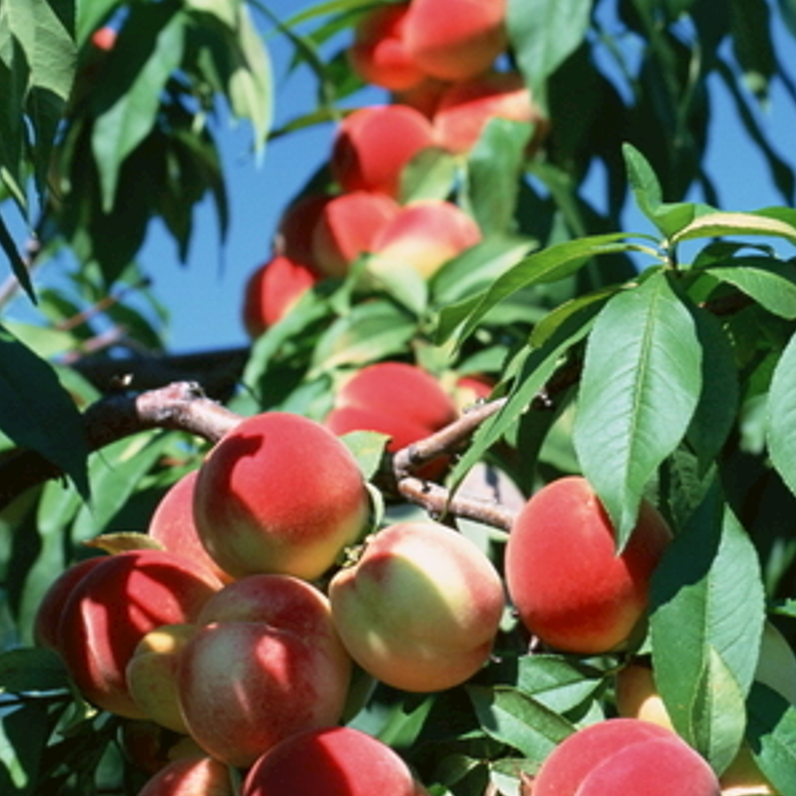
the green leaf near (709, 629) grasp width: 4 cm
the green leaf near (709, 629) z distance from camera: 101 cm
